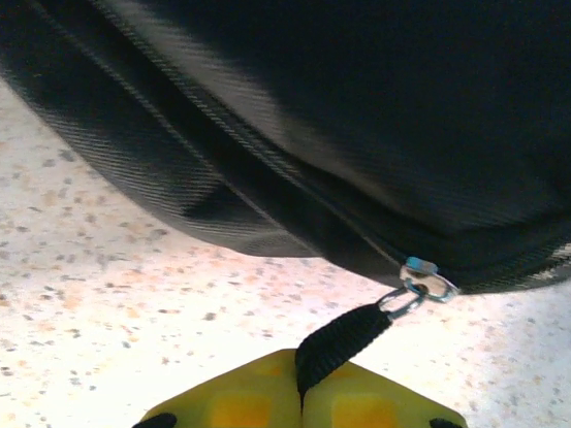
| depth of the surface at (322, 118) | 10.0 cm |
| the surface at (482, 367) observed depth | 19.3 cm |
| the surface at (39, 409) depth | 13.9 cm |
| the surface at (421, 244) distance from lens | 10.4 cm |
